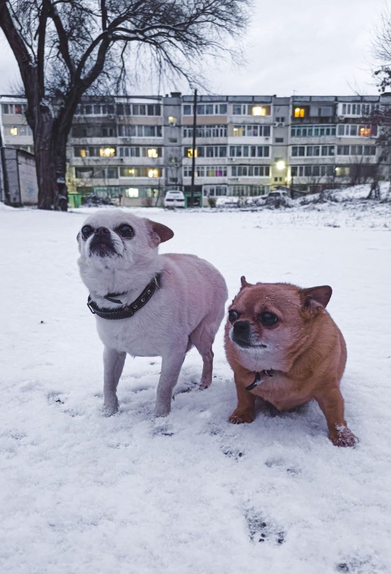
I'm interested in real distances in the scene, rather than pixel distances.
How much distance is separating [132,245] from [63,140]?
18.8m

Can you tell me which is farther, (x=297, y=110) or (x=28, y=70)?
(x=297, y=110)

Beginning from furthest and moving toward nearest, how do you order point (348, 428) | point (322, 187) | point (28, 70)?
point (322, 187) → point (28, 70) → point (348, 428)

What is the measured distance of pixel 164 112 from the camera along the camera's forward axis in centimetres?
5041

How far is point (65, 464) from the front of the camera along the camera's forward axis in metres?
2.19

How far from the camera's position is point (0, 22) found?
14938 mm

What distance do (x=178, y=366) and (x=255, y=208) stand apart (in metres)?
31.0

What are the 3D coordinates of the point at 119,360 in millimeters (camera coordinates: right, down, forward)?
(-599, 575, 2928)

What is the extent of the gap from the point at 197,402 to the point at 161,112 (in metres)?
53.3

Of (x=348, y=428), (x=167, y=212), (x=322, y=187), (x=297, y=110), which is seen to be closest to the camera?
(x=348, y=428)

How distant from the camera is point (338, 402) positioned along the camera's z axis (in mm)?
2342

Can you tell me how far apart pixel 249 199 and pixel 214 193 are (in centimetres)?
1223

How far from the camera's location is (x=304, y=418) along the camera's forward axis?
8.68 feet

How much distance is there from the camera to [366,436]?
2.40m

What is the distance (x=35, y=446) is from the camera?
2359 millimetres

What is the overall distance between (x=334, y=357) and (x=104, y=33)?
2023cm

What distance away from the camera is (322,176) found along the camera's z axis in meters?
50.8

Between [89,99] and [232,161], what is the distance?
31482mm

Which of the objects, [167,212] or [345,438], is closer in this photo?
[345,438]

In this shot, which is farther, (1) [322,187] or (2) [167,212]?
(1) [322,187]

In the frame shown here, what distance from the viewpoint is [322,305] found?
2363 millimetres

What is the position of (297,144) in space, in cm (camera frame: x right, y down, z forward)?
(1376, -1935, 5059)

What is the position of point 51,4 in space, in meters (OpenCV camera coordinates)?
(-6.25, -12.26, 16.19)
